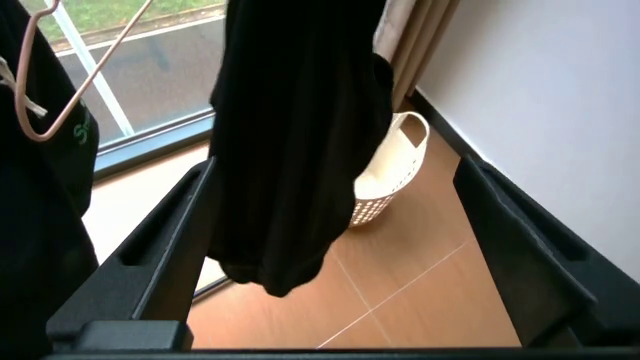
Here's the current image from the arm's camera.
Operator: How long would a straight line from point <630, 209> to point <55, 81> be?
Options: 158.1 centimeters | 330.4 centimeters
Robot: 158.1 centimeters
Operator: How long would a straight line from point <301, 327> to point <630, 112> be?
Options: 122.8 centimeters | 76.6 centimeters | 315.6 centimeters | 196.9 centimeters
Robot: 122.8 centimeters
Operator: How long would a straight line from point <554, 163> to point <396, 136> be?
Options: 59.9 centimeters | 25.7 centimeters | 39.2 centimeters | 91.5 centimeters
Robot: 59.9 centimeters
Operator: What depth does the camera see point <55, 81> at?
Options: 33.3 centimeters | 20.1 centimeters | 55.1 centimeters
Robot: 55.1 centimeters
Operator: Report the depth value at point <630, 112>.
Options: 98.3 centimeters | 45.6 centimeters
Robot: 98.3 centimeters
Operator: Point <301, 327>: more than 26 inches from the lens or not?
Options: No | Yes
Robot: Yes
